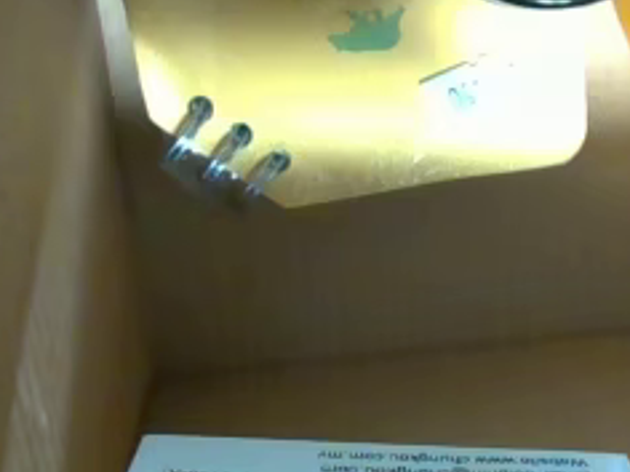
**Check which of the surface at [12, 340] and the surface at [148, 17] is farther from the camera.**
the surface at [148, 17]

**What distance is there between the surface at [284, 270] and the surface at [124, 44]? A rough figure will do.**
2 inches

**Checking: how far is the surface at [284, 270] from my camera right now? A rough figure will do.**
7 inches

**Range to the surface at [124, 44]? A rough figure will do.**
6 inches

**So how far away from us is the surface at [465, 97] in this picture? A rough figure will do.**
6 inches

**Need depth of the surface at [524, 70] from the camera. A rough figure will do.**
6 inches

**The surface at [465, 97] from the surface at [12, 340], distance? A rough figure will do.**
3 inches

